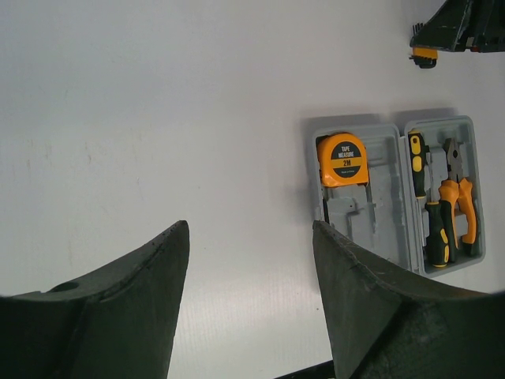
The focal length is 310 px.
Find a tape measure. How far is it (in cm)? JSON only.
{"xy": [341, 151], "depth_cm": 33.9}
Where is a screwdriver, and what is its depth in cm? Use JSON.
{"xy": [418, 148], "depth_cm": 37.2}
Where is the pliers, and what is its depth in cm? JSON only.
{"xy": [454, 191], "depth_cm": 39.4}
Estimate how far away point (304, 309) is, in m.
0.357
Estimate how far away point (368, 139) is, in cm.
36.6
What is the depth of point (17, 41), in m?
0.266
